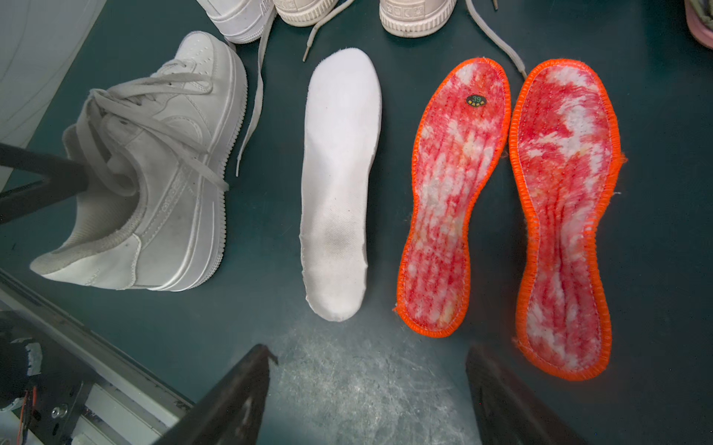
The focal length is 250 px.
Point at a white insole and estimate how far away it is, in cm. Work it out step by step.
Position in the image: (339, 180)
Endpoints: (331, 321), (347, 48)
Apparent size = √((347 - 331)² + (321 - 48)²) = 273 px
Physical size ≈ 26.2 cm
Depth = focal length · physical size / apparent size = 250 · 26.2 / 273 = 24.0 cm
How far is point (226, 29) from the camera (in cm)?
31.4
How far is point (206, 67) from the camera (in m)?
0.261
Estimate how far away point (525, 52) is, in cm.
24.0
